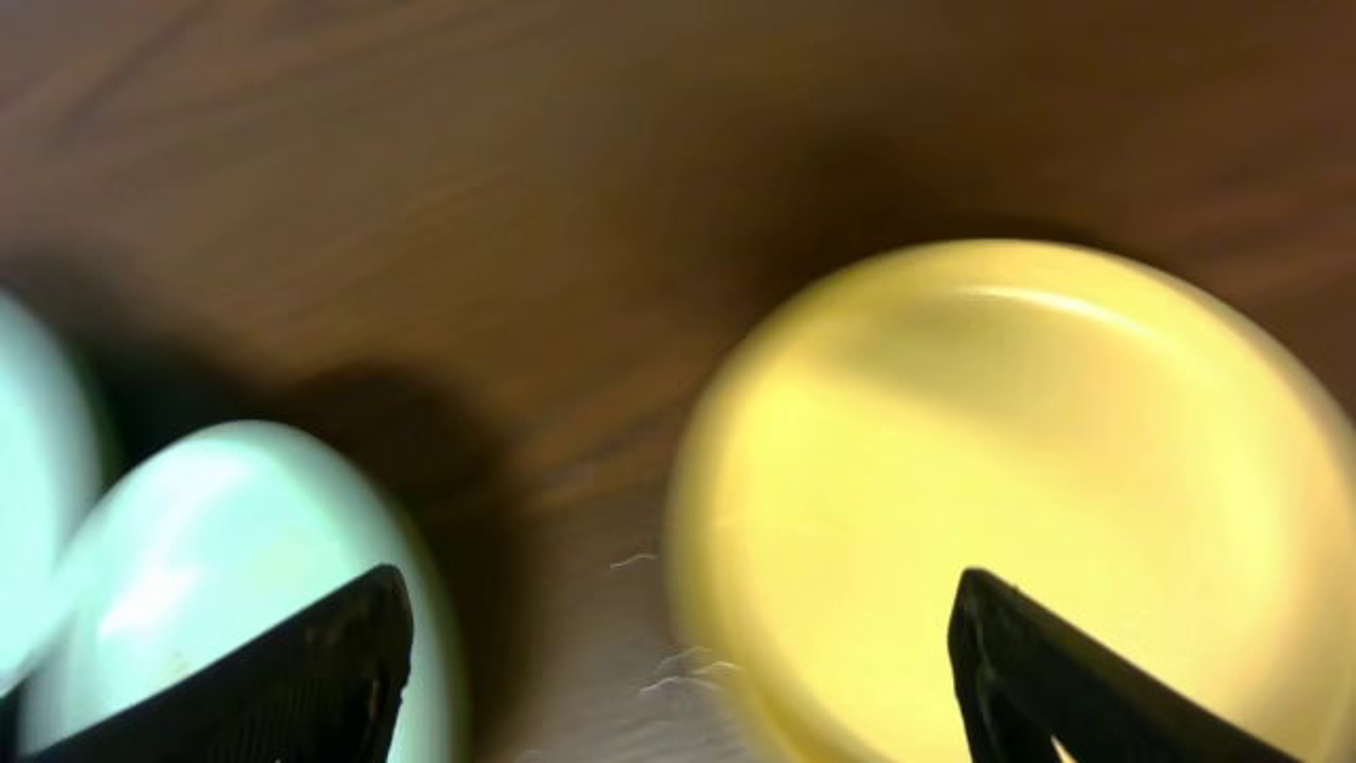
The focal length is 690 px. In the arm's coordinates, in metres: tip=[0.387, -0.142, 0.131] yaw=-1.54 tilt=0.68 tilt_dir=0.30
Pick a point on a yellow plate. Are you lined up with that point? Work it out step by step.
Yellow plate: pixel (996, 488)
Where the gripper would land if lowered straight down: (762, 575)
Gap right in the image ≈ 0.076 m
Gap up in the image ≈ 0.028 m
Image right, in the arm's axes = (cos(yaw), sin(yaw)) = (cos(-1.54), sin(-1.54)) = (0.031, -1.000)
Image up, in the arm's axes = (-sin(yaw), cos(yaw)) = (1.000, 0.031)
Move = gap right · image right + gap up · image up = 0.076 · (0.031, -1.000) + 0.028 · (1.000, 0.031) = (0.030, -0.075) m
Goal = tip + move = (0.387, -0.142) + (0.030, -0.075) = (0.417, -0.217) m
Distance to move = √(0.030² + (-0.075)²) = 0.081 m
Lined up (within 0.02 m)? 0.081 ≥ 0.02, so no
